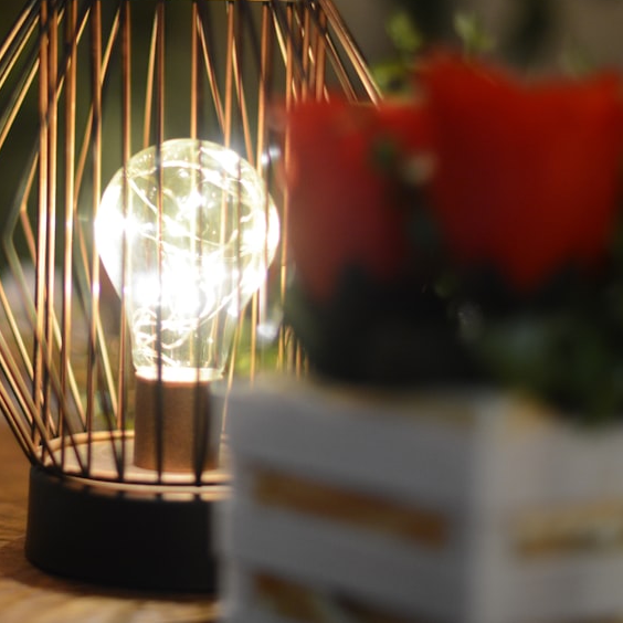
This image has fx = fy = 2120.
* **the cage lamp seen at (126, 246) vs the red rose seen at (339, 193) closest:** The red rose.
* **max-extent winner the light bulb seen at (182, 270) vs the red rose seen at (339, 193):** The light bulb.
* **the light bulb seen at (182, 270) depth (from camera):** 73.0 centimetres.
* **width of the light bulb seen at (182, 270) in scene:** 5.6 centimetres.
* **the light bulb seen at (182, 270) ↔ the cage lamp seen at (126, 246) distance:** 2.4 centimetres.
